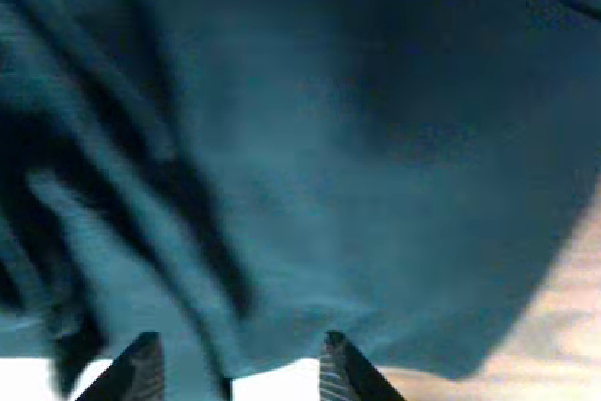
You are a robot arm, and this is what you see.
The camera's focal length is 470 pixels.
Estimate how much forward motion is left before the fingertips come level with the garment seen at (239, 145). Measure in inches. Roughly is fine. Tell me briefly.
Still 3 inches.
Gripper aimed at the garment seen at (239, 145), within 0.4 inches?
no
